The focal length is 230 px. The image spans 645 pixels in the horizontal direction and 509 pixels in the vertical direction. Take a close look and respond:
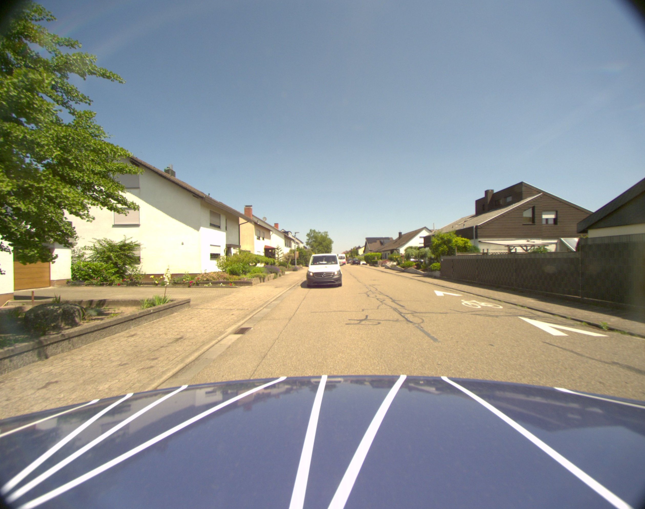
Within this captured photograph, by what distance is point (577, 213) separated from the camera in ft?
67.3

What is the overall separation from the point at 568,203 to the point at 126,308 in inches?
1241

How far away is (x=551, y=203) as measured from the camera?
20600 mm

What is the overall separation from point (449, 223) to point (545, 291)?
24.2 metres

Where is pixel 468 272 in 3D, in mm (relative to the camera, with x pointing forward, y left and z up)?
(12916, -8181, -1039)

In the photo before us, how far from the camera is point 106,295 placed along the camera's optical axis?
10.9 m

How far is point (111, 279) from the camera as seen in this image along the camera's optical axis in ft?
47.0

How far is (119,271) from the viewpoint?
1507cm

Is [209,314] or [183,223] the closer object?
[209,314]

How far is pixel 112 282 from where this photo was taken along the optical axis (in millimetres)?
13389

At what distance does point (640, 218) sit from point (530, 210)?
9.74 meters

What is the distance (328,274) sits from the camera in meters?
12.8

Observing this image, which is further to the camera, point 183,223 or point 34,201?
point 183,223

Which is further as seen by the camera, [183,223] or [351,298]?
[183,223]

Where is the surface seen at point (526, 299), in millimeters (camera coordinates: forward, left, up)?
(7762, -6898, -1526)

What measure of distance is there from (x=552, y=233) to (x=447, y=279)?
14.4 meters

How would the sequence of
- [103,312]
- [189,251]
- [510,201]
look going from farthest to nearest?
1. [510,201]
2. [189,251]
3. [103,312]

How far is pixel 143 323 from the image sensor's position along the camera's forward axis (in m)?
5.52

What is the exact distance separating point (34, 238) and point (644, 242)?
1298 cm

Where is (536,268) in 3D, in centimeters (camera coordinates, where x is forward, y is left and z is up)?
(858, -798, -54)

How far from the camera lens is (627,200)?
11.2 metres

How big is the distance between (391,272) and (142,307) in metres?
20.0

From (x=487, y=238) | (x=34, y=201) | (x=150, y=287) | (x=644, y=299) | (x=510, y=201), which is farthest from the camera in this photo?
(x=510, y=201)
